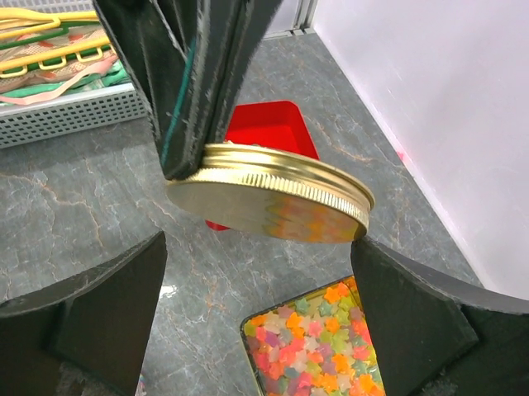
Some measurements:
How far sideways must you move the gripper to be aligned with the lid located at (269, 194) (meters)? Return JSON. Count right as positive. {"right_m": 0.004}
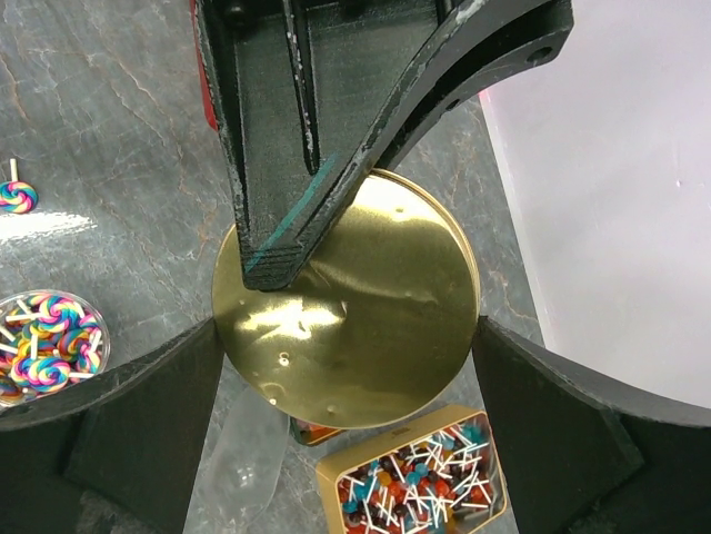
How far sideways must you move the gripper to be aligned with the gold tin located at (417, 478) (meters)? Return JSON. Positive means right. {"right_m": 0.069}
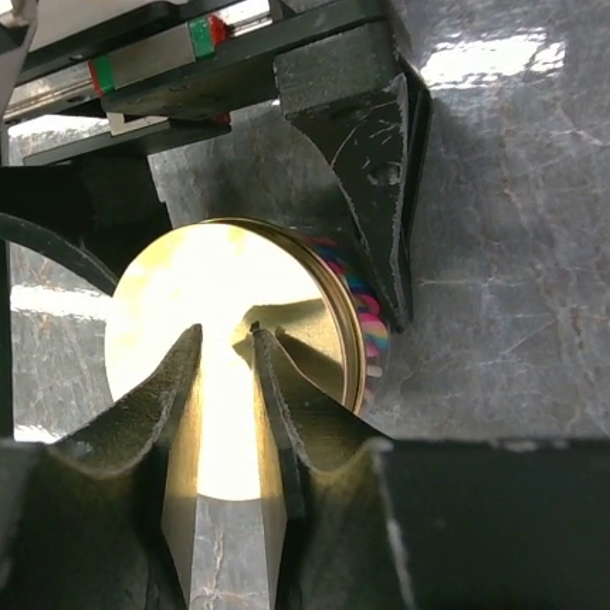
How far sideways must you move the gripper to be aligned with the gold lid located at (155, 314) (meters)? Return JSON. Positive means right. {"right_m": -0.022}
